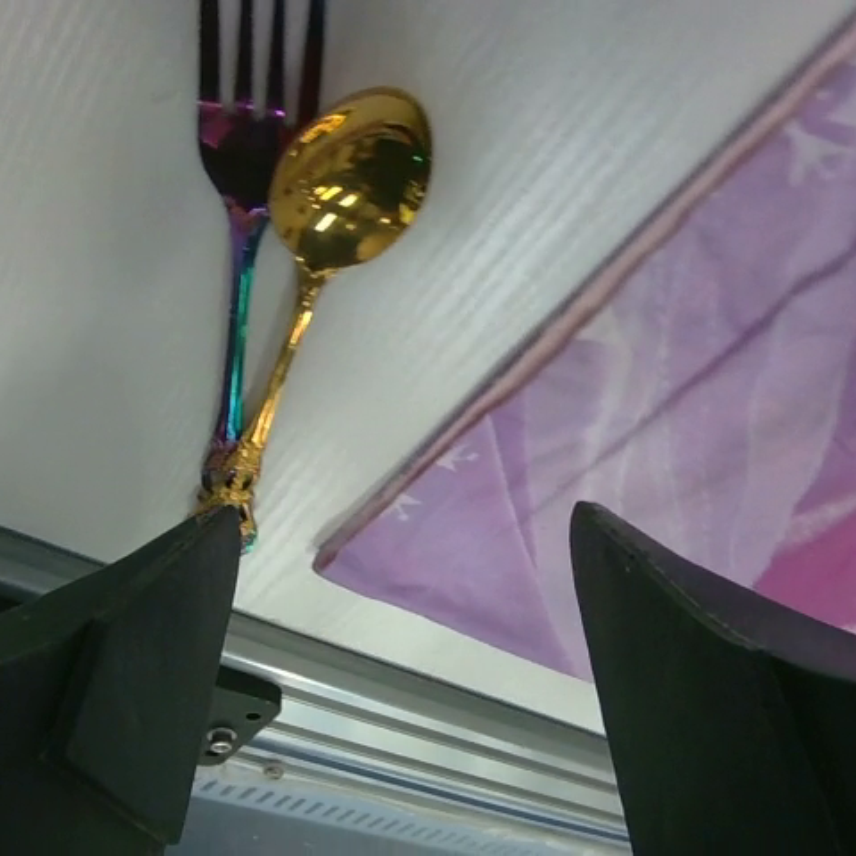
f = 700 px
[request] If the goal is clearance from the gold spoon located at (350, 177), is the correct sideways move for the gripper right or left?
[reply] right
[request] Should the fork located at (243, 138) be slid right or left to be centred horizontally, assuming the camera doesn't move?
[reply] right
